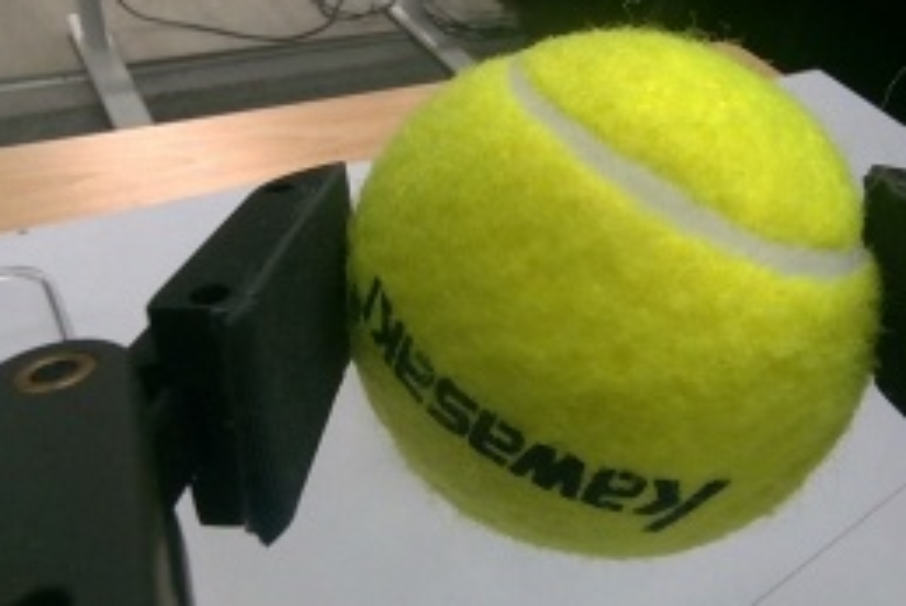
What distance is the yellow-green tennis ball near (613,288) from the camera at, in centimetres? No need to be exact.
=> It's 8 cm away.
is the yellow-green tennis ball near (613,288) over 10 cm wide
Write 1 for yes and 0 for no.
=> 0
